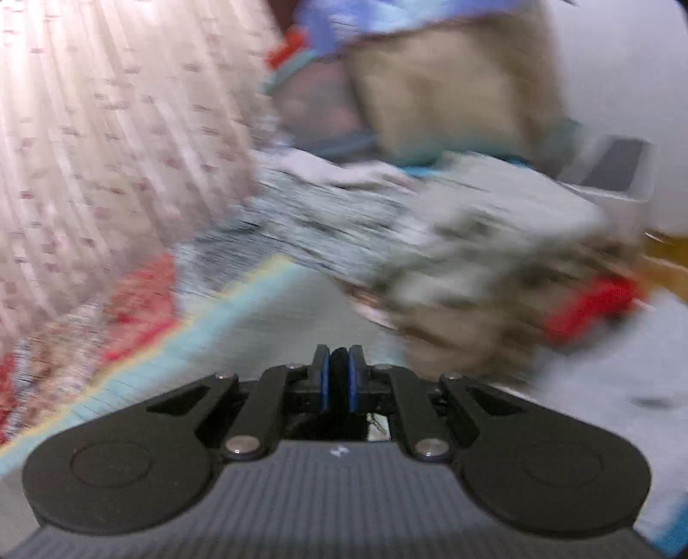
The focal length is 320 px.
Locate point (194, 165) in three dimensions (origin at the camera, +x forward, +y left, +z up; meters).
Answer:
(1.067, 0.530, 0.414)

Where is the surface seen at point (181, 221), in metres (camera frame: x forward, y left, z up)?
(1.103, 0.584, 0.208)

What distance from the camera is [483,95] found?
1.252 ft

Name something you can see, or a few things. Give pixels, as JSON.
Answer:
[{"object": "black pants", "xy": [340, 366]}]

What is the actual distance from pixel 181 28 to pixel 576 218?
136.4 cm

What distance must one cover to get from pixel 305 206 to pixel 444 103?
476mm

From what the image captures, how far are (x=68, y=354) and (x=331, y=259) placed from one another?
0.84 m

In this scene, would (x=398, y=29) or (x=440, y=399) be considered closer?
(x=440, y=399)

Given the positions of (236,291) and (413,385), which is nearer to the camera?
(413,385)

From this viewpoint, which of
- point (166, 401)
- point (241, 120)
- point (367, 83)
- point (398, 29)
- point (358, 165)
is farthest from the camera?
point (241, 120)

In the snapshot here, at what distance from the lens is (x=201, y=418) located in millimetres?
63

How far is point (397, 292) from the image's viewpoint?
0.37 m

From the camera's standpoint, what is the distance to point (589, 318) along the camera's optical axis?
230 millimetres

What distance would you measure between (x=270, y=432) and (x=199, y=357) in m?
0.51

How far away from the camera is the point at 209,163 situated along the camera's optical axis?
1.09 meters

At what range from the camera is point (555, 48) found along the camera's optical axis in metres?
0.35

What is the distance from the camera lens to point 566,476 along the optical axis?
38 millimetres

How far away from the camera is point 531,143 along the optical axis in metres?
0.38
